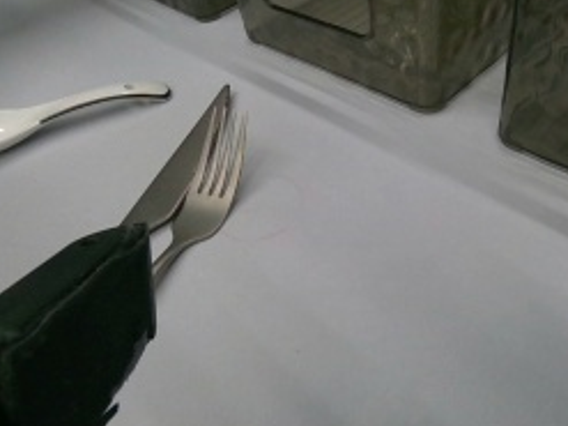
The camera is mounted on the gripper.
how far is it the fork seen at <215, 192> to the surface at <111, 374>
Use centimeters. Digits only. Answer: 15.2
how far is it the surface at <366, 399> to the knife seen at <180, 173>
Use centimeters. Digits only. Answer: 13.7
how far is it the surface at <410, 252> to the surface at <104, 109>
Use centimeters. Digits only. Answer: 20.2
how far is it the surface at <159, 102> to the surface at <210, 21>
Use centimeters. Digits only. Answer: 9.4
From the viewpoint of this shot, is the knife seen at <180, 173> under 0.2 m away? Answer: no
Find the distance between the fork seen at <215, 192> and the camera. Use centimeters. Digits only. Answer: 22.9
